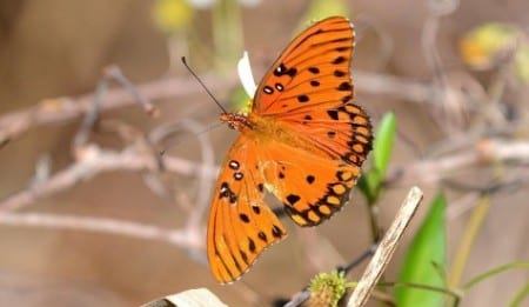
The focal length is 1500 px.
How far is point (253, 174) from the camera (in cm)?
36.1
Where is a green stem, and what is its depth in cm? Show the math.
Location: (468, 240)
Edges: (450, 286), (487, 194)
Apparent size = sqrt((487 - 450)^2 + (286 - 194)^2) = 99 px
Real size ≈ 3.0 cm
Distance = focal length * real size / apparent size = 1500 * 3.0 / 99 = 45.5 cm
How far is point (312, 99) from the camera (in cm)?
36.1
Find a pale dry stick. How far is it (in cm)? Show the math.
Location: (386, 249)
Edges: (354, 306), (419, 188)
Apparent size = sqrt((419 - 354)^2 + (306 - 188)^2) = 135 px
Real size ≈ 2.9 cm
Distance = focal length * real size / apparent size = 1500 * 2.9 / 135 = 32.2 cm
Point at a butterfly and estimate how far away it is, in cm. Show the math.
Location: (289, 148)
Edges: (223, 282), (350, 24)
Apparent size = sqrt((350 - 223)^2 + (282 - 24)^2) = 288 px
Real size ≈ 6.9 cm
Distance = focal length * real size / apparent size = 1500 * 6.9 / 288 = 35.9 cm
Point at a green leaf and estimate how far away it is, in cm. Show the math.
Location: (426, 260)
Edges: (414, 305), (441, 193)
Apparent size = sqrt((441 - 414)^2 + (305 - 193)^2) = 115 px
Real size ≈ 3.1 cm
Distance = focal length * real size / apparent size = 1500 * 3.1 / 115 = 40.4 cm
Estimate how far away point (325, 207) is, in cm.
35.2
